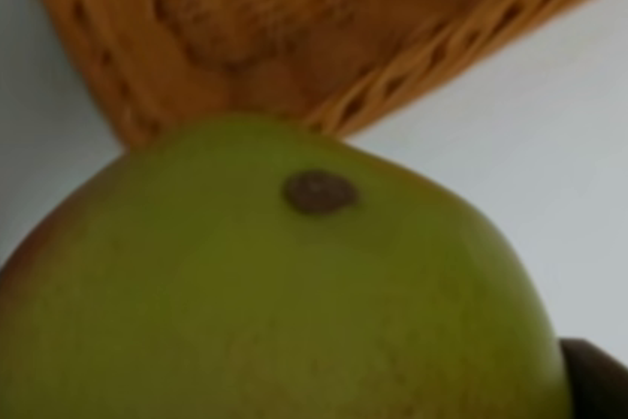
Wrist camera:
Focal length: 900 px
tip-to-green-red pear seen at <256, 340> offset: Left by 0.2 centimetres, up by 2.7 centimetres, back by 3.1 centimetres.
